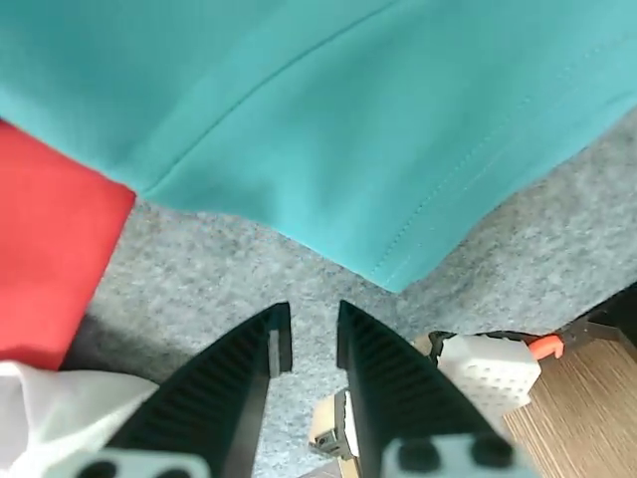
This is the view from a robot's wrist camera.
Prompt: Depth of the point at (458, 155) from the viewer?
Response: 136 millimeters

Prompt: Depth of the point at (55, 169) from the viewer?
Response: 95 millimeters

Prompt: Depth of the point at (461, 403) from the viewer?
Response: 90 millimeters

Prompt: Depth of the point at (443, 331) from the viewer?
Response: 211 millimeters

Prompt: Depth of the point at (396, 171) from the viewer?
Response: 131 millimeters

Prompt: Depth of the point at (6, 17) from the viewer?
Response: 79 millimeters

